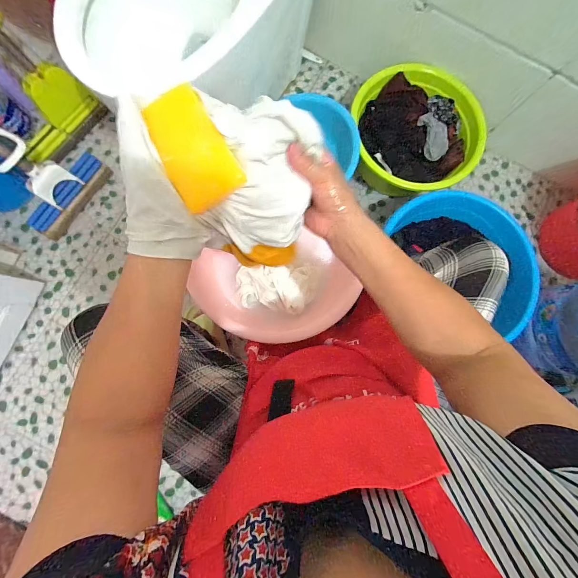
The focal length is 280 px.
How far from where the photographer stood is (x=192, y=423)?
0.375 meters

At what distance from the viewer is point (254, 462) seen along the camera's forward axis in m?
0.258

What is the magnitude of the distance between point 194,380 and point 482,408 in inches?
13.11

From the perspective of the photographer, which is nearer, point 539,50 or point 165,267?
point 165,267

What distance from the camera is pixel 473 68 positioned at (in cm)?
87.7

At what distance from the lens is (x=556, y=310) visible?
72.2 centimetres

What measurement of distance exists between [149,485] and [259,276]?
45.4 cm

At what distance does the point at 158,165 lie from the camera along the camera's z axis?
10.64 inches

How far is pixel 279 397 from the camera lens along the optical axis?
0.411m

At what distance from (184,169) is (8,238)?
953mm

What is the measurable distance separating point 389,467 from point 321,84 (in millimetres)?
1148

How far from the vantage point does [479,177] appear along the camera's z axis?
3.242 ft

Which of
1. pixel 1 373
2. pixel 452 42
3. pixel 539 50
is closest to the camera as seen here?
pixel 539 50

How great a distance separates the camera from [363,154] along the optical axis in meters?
0.795

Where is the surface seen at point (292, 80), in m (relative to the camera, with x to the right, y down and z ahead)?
(0.012, -0.717, 0.965)

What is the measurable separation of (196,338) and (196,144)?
261 millimetres

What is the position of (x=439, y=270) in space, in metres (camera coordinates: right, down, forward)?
(0.249, -0.031, 0.465)

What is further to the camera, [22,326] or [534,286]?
[22,326]

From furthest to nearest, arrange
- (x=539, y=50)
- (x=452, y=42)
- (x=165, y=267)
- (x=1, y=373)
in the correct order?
(x=452, y=42) > (x=1, y=373) > (x=539, y=50) > (x=165, y=267)

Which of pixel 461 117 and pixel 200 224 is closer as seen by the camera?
pixel 200 224

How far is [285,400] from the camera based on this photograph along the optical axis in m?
0.406

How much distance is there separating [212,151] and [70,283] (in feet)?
2.738

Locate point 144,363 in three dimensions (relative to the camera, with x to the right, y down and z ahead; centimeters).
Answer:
(-14.7, 7.6, 28.7)
